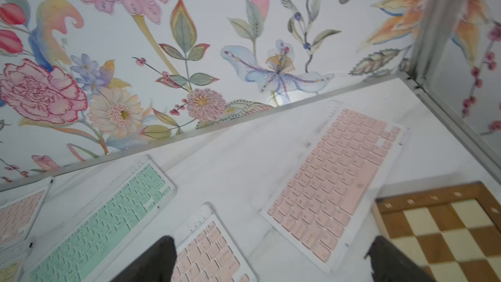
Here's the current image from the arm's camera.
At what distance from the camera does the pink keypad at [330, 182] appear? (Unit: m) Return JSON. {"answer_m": 0.310}
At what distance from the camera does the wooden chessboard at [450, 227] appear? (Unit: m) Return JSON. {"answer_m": 0.217}
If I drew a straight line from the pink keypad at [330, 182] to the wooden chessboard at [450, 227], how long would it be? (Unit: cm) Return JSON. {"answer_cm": 14.1}
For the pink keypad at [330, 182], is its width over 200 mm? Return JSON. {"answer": false}
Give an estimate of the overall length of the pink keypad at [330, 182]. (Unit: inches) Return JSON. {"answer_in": 9.2}
